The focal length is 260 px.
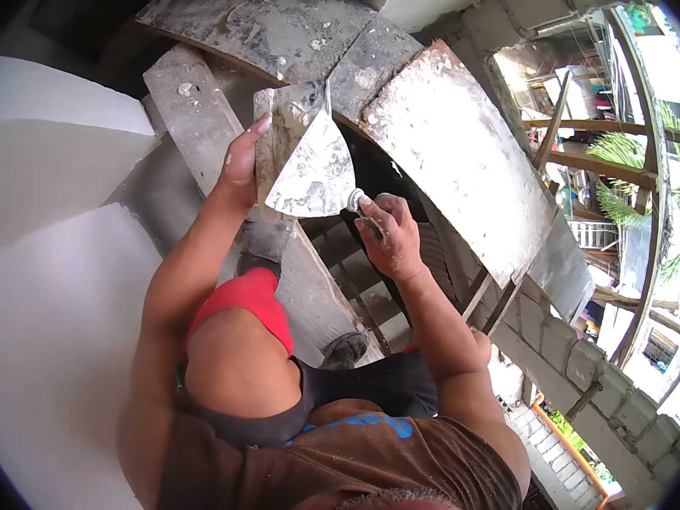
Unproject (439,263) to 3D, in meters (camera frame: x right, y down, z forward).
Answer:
(0.798, 0.071, 1.999)

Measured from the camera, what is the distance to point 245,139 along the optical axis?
1.009 ft

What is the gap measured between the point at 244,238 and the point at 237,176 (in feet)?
0.844

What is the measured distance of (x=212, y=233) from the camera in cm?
32.3

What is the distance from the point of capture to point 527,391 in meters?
2.660

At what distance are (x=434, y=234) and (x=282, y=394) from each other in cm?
191.0

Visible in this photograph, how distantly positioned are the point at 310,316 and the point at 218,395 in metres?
0.544

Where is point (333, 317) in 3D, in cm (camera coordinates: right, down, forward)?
(-1.7, 17.6, 72.5)

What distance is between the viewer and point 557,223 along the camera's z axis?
0.741 m

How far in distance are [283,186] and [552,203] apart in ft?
3.119

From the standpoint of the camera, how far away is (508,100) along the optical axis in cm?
66.5

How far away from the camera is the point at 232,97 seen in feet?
1.710

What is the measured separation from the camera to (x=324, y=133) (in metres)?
0.314

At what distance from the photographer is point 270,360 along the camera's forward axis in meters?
0.207

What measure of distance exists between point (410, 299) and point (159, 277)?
1.251 ft

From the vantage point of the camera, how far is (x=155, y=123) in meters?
0.471

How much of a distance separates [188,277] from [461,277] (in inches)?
81.86

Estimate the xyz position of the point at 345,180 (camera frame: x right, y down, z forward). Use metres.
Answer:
(0.007, -0.100, 0.345)
